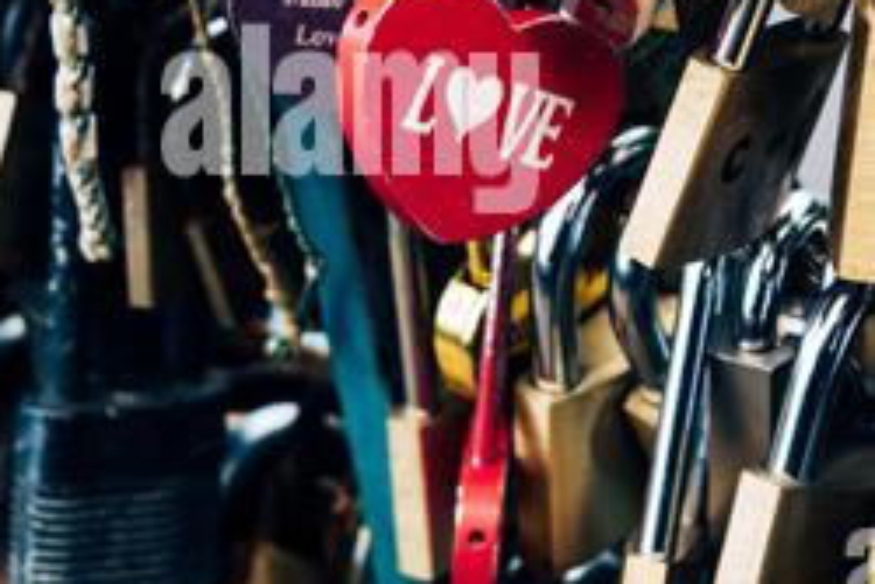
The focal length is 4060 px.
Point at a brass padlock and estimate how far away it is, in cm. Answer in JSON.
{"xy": [418, 428], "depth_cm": 65.1}
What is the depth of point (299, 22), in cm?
59.3
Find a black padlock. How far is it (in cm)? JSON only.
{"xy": [106, 473], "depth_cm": 69.2}
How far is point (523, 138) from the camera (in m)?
0.560
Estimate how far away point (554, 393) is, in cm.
63.6
